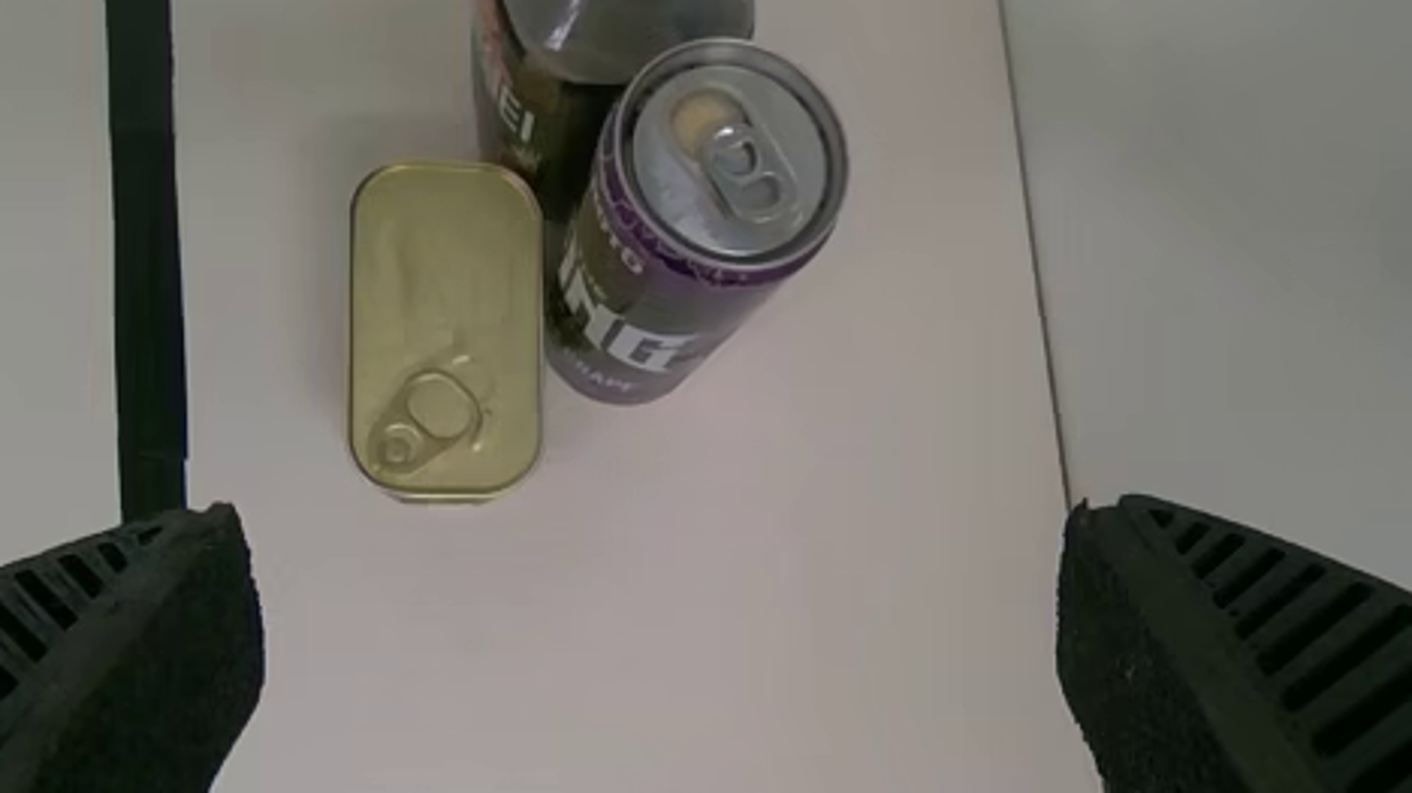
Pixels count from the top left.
If this photo were flipped top-to-bottom, would the black strip at (149,303) appear to the left or right of the can at (713,203)? -> left
If the can at (713,203) were spun around to face directly toward the black strip at (149,303), which side of the picture would it be facing, left or right? -> left
